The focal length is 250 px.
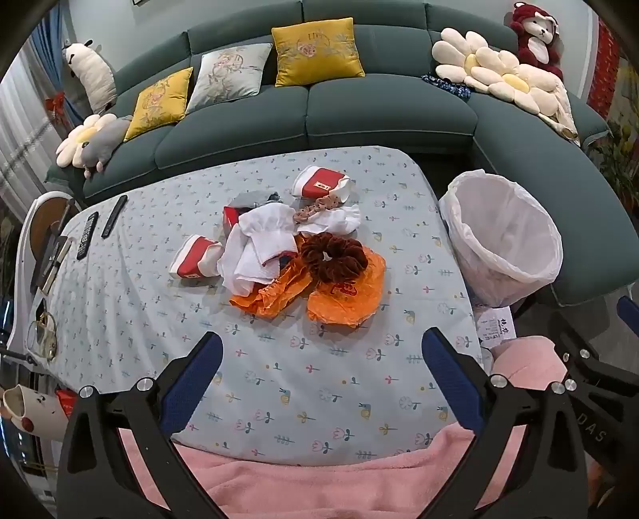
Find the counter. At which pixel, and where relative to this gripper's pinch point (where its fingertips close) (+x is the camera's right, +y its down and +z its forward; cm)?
(139, 303), offset (-33.2, 4.5, 22.6)

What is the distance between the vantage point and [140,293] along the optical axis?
368 mm

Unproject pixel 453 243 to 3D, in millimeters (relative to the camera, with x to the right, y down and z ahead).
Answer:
(216, -26, 359)

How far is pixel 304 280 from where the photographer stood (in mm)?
334

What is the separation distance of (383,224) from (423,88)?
87.9 centimetres

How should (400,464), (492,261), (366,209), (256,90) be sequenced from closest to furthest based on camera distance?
1. (400,464)
2. (492,261)
3. (366,209)
4. (256,90)

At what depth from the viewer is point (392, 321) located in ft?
0.994

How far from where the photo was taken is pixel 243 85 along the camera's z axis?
88.7 cm

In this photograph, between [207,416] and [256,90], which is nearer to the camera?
[207,416]

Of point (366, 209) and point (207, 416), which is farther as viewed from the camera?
point (366, 209)

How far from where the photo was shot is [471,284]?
368mm

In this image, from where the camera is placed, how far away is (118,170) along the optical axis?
0.871 m

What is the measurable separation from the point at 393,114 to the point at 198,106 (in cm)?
92.7

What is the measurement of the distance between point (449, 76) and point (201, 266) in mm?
1382

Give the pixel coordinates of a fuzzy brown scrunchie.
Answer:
(334,255)

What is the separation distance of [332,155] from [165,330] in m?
0.475

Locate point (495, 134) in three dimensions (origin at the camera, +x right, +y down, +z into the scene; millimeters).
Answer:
(641, -461, 649)

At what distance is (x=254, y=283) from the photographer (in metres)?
0.330

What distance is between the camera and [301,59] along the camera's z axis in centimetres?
87.7
